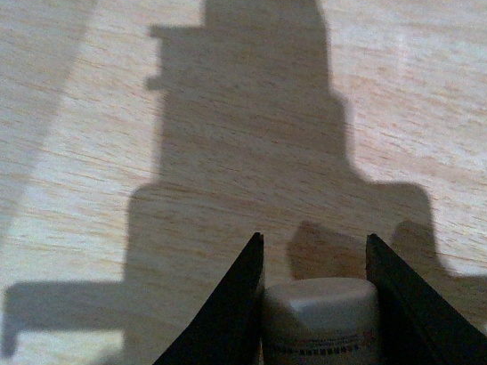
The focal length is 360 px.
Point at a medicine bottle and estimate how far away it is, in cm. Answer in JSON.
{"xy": [320, 326], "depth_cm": 7.6}
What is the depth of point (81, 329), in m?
0.108
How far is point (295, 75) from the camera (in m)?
0.128
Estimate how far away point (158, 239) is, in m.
0.115
